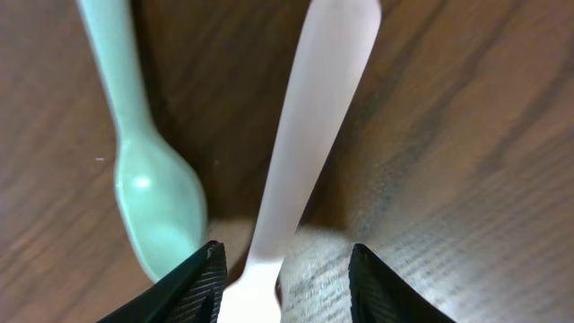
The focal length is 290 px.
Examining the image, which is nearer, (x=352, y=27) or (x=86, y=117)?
(x=352, y=27)

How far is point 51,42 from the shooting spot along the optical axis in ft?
0.352

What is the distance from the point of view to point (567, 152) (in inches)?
3.61

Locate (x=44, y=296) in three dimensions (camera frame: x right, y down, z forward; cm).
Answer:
(-11.0, 6.2, 13.2)

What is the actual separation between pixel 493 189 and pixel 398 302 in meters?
0.062

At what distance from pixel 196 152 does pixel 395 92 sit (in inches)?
2.86

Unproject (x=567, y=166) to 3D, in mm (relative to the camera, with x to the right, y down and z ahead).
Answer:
(91, 2, 92)

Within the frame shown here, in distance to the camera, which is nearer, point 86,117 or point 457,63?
point 457,63

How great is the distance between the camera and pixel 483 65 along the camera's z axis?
0.295 feet

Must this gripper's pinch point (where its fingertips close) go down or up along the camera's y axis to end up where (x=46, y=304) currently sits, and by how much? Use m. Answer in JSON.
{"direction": "down", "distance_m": 0.032}

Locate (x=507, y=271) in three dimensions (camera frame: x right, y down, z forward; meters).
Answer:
(0.079, 0.039, 0.102)

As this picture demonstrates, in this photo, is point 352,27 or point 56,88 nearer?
point 352,27

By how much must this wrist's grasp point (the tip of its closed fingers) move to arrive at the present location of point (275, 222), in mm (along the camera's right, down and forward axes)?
(-3, -11, 14)

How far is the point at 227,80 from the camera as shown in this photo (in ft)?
0.332

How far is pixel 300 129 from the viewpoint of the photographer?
9.9cm

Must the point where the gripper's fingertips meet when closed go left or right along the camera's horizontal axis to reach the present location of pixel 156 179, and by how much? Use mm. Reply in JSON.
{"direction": "left", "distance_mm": 44}

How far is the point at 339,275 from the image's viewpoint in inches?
4.35

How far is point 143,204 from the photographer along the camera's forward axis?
0.338 feet

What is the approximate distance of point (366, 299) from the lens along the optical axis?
0.076 meters

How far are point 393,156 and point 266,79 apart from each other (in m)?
0.051

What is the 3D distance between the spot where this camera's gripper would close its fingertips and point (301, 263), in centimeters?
1.9

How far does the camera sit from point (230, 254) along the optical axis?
0.377ft

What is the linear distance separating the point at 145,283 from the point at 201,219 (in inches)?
1.89
